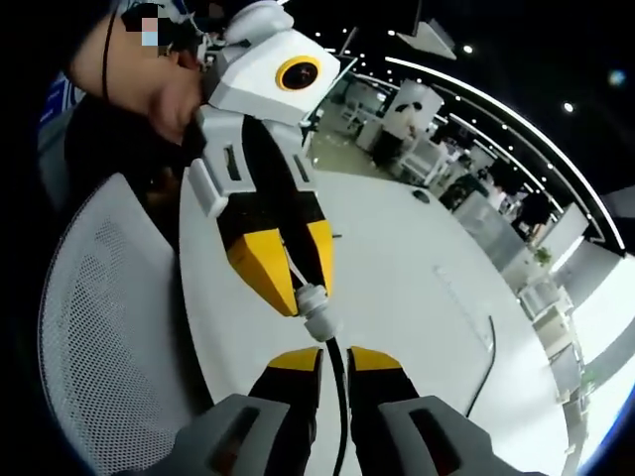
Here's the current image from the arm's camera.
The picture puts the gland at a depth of 0.111 meters.
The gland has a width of 0.016 meters.
